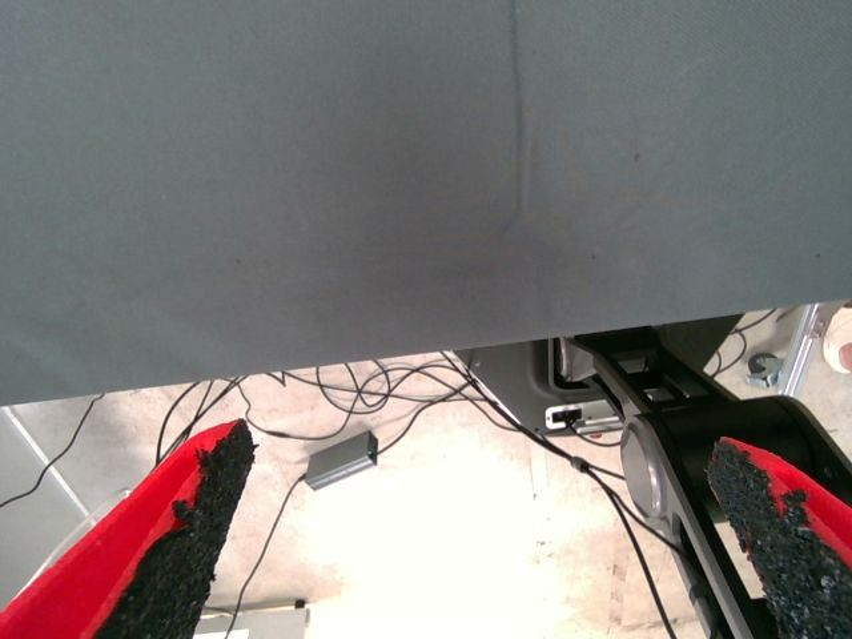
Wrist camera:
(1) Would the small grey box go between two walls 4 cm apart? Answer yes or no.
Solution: No.
